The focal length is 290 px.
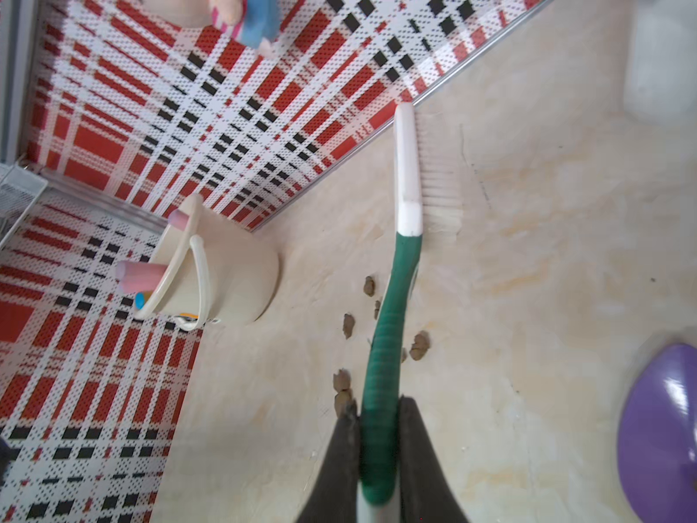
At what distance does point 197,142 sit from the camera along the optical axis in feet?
2.11

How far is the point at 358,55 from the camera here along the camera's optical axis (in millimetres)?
488

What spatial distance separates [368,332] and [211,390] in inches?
17.11

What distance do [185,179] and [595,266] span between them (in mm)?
797

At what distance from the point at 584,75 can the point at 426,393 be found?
346mm

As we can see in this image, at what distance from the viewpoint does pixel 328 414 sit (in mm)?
375

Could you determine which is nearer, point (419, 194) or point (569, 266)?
point (419, 194)

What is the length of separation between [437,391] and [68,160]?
2.804 ft

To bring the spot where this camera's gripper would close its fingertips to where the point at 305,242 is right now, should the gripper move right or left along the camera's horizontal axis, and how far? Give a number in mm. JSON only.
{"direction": "left", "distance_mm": 91}

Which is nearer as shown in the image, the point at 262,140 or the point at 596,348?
the point at 596,348

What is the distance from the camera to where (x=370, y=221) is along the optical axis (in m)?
0.45

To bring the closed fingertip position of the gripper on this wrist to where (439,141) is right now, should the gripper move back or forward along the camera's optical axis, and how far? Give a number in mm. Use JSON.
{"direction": "forward", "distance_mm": 49}

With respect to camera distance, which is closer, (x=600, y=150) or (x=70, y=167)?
(x=600, y=150)

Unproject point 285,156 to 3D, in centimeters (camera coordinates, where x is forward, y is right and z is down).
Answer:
(67.2, -13.9, -22.1)

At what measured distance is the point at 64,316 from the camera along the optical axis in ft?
2.20

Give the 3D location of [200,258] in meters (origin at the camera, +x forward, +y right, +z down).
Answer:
(0.465, -0.221, -0.005)

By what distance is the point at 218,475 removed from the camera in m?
0.51

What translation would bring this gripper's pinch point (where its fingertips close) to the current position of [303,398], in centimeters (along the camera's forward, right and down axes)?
(32.6, -7.0, 12.9)

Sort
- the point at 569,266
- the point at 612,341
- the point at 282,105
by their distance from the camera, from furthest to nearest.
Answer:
the point at 282,105 → the point at 569,266 → the point at 612,341

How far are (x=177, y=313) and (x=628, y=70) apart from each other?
63.3 cm

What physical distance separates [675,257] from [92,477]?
93.5cm

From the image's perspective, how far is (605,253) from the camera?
0.21m

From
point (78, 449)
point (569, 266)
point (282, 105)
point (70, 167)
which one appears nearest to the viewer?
point (569, 266)

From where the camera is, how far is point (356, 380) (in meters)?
0.36

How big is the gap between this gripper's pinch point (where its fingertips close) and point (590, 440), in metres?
0.19

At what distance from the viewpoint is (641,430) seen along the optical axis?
0.16 m

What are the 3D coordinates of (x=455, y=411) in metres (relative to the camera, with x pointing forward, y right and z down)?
(0.260, 0.098, 0.127)
